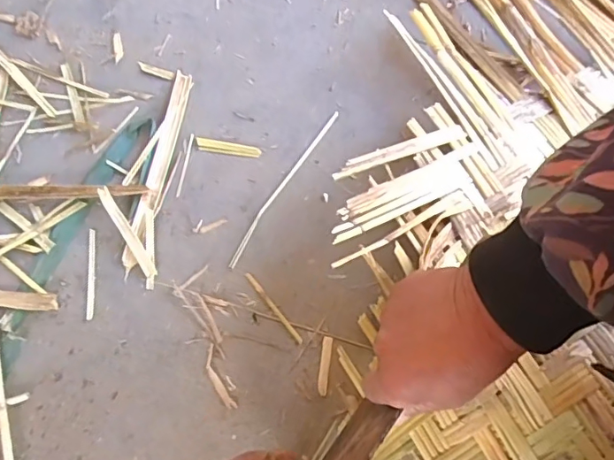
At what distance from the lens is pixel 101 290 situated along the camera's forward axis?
0.521 metres

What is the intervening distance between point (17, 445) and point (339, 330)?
30.3 centimetres

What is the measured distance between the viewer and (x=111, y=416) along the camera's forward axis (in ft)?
1.555

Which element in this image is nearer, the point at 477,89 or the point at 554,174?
the point at 554,174

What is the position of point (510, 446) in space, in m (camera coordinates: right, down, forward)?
(0.173, 0.185, 0.449)

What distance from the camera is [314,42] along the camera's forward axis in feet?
2.117

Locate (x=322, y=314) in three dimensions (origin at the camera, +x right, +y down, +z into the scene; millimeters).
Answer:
(15, 82, 509)

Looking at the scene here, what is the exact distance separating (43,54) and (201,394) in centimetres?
45.8

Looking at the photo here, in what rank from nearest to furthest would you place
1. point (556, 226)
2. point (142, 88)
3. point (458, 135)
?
point (556, 226), point (458, 135), point (142, 88)

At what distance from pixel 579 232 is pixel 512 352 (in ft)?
0.283

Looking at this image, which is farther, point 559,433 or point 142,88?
point 142,88

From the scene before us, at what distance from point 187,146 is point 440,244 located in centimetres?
29.4

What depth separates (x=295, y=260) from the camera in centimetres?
53.4

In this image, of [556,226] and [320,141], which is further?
[320,141]

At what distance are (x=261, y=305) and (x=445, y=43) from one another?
14.46 inches

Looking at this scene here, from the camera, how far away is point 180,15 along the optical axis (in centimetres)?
66.6

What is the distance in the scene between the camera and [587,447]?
44.6 centimetres

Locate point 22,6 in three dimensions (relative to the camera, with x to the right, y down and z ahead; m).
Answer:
(-0.364, -0.286, 0.673)

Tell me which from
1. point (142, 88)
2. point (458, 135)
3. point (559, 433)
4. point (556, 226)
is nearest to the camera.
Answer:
point (556, 226)

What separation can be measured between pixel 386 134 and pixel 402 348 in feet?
1.027

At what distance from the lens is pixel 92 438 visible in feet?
1.532

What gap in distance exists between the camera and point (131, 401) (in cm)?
47.9

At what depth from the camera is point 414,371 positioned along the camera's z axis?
32.6 centimetres
